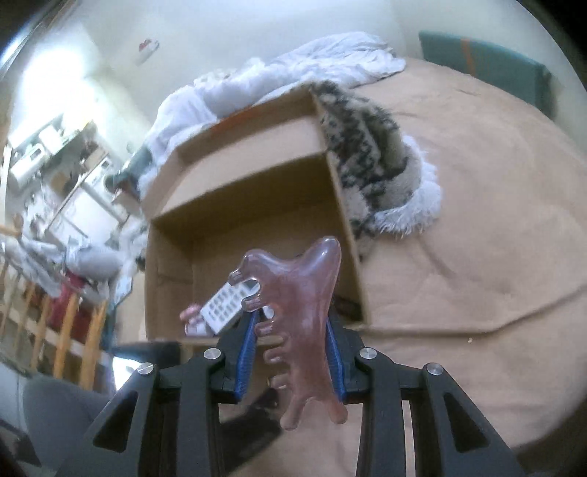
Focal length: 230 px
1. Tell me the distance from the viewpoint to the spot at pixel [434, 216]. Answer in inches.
That's 10.5 in.
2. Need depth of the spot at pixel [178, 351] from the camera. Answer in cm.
It's 12.2 cm away.
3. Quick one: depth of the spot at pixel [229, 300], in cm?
Looks like 29.0 cm.
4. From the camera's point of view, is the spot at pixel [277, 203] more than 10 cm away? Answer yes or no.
Yes.
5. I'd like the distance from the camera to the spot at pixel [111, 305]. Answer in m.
Close to 1.287 m.
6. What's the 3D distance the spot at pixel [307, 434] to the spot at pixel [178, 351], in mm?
182 mm or so.
